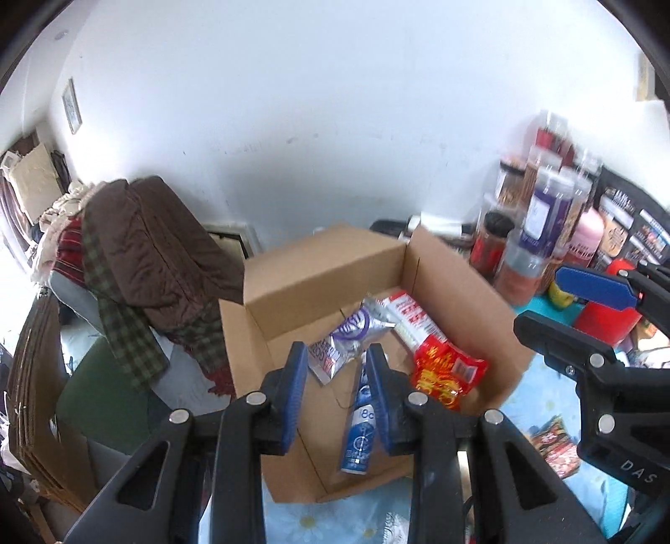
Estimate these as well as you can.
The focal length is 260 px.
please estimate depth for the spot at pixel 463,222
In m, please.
0.493
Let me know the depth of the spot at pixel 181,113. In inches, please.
22.1
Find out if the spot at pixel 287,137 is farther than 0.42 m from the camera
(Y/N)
Y
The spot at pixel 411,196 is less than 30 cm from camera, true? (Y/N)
N
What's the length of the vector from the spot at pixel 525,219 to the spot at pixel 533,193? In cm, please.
4.4
